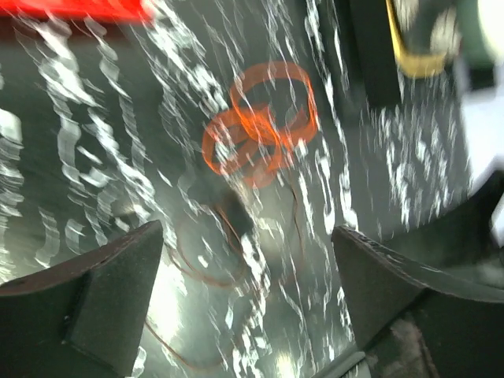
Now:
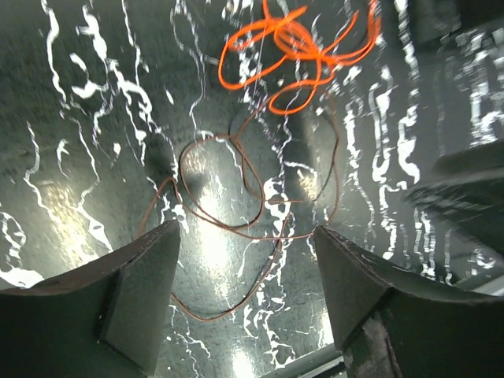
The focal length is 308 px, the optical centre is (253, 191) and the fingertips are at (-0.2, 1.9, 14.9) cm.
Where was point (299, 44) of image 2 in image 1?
[260, 128]
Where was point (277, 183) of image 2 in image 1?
[253, 239]
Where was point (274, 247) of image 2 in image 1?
[255, 298]
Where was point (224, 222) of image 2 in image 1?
[211, 276]
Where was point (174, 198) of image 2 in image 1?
[168, 259]
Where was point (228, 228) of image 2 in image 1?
[215, 282]
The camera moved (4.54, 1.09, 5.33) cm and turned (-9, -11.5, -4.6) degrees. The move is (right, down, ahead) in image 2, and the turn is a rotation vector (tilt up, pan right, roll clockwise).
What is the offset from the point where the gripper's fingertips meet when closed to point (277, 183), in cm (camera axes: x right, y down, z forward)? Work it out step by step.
Match in image 1: (253, 239)
Lens distortion: small
Without the rotation = (253, 239) rotated by (9, 11.5, 4.6) degrees = (313, 193)
Parallax in x = 313 - 277 = 36 px
Pixels from centre = 313 - 253 = 60 px
Depth = (focal length × move right - pixels from centre × move ahead) / parallax = (308 × 4.54 - 60 × 5.33) / 36 = (1398.32 - 319.8) / 36 = 1078.52 / 36 = 30.0 cm
Right of the camera = (x - centre x) × depth / focal length = (277 - 253) × 30.0 / 308 = 2.3 cm
Down from the camera = (y - centre y) × depth / focal length = (183 - 191) × 30.0 / 308 = -0.8 cm
From the fingertips = (right, down, depth) - fingertips = (2.3, -0.8, 30.0) - (-0.2, 1.9, 14.9) = (2.5, -2.7, 15.1) cm
Between the fingers? no
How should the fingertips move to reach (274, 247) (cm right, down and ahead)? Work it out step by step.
Match in image 1: (255, 298)
Lens distortion: small
Without the rotation = (255, 298) rotated by (9, 11.5, 4.6) degrees = (310, 250)
Parallax in x = 310 - 274 = 36 px
Pixels from centre = 310 - 253 = 57 px
Depth = (focal length × move right - pixels from centre × move ahead) / parallax = (308 × 4.54 - 57 × 5.33) / 36 = (1398.32 - 303.81) / 36 = 1094.51 / 36 = 30.4 cm
Right of the camera = (x - centre x) × depth / focal length = (274 - 253) × 30.4 / 308 = 2.1 cm
Down from the camera = (y - centre y) × depth / focal length = (247 - 191) × 30.4 / 308 = 5.5 cm
From the fingertips = (right, down, depth) - fingertips = (2.1, 5.5, 30.4) - (-0.2, 1.9, 14.9) = (2.3, 3.6, 15.5) cm
Between the fingers? no
